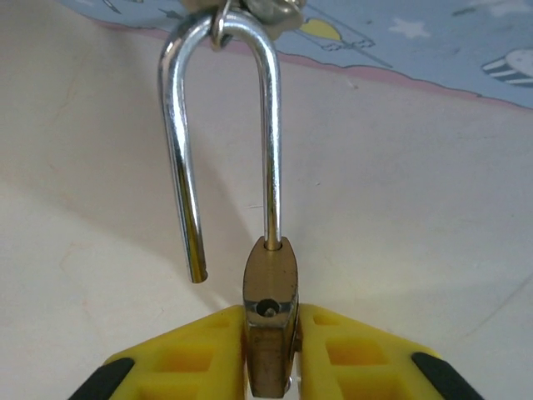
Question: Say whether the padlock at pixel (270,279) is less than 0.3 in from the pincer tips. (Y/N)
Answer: N

